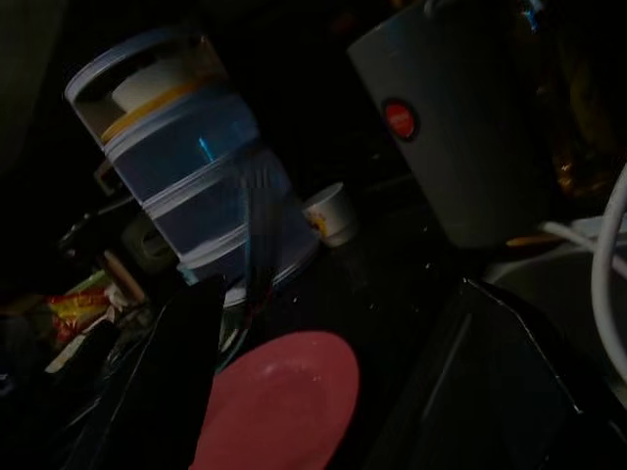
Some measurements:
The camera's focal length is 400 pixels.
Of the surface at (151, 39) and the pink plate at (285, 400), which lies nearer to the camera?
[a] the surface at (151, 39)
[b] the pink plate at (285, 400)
[b] the pink plate at (285, 400)
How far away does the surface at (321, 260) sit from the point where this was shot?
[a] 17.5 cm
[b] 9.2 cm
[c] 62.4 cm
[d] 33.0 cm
[c] 62.4 cm
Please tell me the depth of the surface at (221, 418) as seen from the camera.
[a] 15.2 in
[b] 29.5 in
[a] 15.2 in
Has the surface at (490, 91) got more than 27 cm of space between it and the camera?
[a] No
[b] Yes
[b] Yes
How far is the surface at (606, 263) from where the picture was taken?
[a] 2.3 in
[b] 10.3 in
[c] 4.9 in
[b] 10.3 in
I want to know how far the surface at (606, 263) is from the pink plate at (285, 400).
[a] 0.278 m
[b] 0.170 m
[a] 0.278 m
